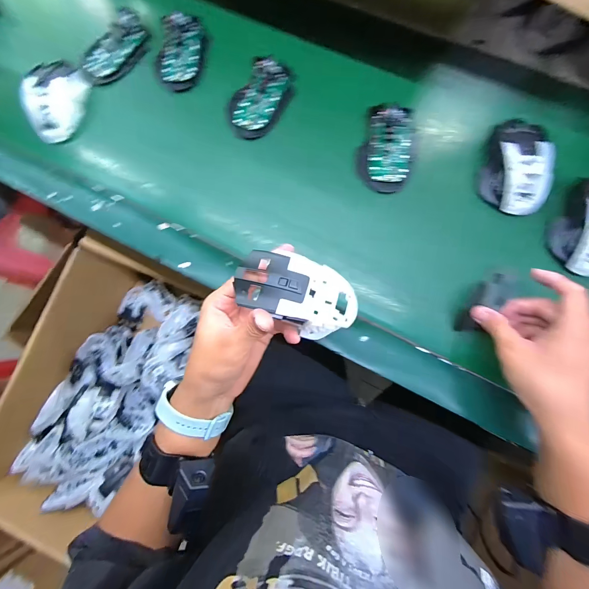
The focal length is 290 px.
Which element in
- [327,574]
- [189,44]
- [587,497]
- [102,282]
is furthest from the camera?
[102,282]

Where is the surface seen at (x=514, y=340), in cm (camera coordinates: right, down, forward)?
(22.0, 4.6, 28.6)

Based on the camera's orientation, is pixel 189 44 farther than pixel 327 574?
Yes

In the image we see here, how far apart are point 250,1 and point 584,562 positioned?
0.953 meters

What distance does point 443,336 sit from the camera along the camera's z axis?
0.353 meters

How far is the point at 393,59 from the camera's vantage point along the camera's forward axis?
0.620m

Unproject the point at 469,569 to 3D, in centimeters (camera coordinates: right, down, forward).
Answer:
(16.1, 25.4, 26.4)

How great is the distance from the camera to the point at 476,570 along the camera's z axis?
0.268 meters

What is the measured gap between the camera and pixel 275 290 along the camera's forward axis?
23.9 centimetres

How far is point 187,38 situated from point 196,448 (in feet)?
1.774

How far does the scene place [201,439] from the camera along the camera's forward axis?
0.282 meters

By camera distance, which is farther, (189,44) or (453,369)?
(189,44)

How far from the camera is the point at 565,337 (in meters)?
0.260

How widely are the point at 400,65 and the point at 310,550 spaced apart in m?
0.832

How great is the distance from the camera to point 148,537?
0.295 meters

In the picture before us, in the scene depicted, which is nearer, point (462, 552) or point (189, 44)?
point (462, 552)

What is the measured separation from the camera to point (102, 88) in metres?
0.424

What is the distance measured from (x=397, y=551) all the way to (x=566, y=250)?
0.369m

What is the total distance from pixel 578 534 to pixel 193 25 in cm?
73.5

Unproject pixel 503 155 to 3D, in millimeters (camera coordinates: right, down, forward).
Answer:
(244, -163, 335)

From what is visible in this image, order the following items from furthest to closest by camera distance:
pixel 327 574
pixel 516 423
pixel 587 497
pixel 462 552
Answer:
pixel 516 423, pixel 462 552, pixel 587 497, pixel 327 574

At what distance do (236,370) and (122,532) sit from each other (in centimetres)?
22.0

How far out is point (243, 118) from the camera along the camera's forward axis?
391 mm
